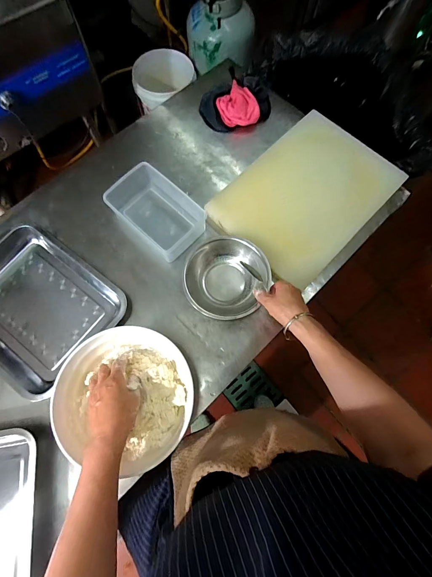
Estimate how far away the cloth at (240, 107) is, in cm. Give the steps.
Edges: (233, 79), (233, 128)
Actual size ≈ 11.6 cm
Size in pixels = 128 - 79 = 49 px
Focal length ≈ 280 px
Distance from the camera = focal length × actual size / size in pixels = 280 × 11.6 / 49 = 66.3 cm
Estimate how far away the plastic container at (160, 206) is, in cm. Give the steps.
Edges: (120, 177), (193, 243)
Actual size ≈ 20.6 cm
Size in pixels = √((193 - 120)² + (243 - 177)²) = 98 px
Distance from the camera = focal length × actual size / size in pixels = 280 × 20.6 / 98 = 58.9 cm
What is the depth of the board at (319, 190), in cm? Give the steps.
Edges: (383, 158), (275, 275)
Actual size ≈ 34.5 cm
Size in pixels = √((383 - 275)² + (275 - 158)²) = 159 px
Distance from the camera = focal length × actual size / size in pixels = 280 × 34.5 / 159 = 60.8 cm
